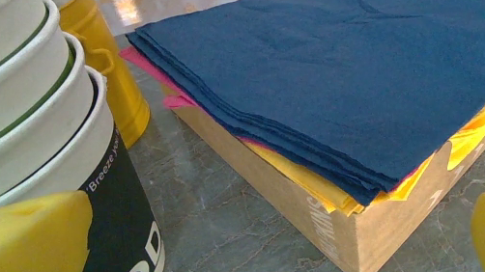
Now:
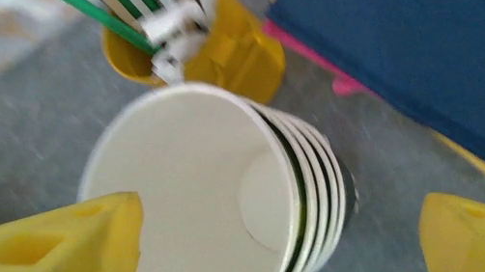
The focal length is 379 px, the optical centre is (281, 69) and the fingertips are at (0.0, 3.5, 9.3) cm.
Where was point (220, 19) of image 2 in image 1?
[72, 8]
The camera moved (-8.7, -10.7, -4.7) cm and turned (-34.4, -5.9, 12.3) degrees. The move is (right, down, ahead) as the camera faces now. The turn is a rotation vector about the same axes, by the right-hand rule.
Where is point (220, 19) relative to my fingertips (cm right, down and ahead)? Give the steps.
Same point in image 1: (72, 8)
Lens distortion: small
With the camera's turn undone = (72, 8) rotated by (34.4, 5.9, -12.3) degrees = (32, -211)
Shift in y = -211 - 19 = -230 px
Pixels from centre = -211 - 69 = -280 px
Depth = (focal length * move down - pixels from centre * move ahead) / shift = (379 * (-10.7) - (-280) * (-4.7)) / (-230) = (-4055.3 - 1316) / (-230) = -5371.3 / (-230) = 23.4 cm
Right of the camera = (x - centre x) * depth / focal length = (220 - 281) * 23.4 / 379 = -3.8 cm
Down from the camera = (y - centre y) * depth / focal length = (19 - 69) * 23.4 / 379 = -3.1 cm
Offset = (right, down, depth) - fingertips = (-3.8, -3.1, 23.4) - (0.0, 3.5, 9.3) = (-3.8, -6.6, 14.1) cm
Between the fingers? no
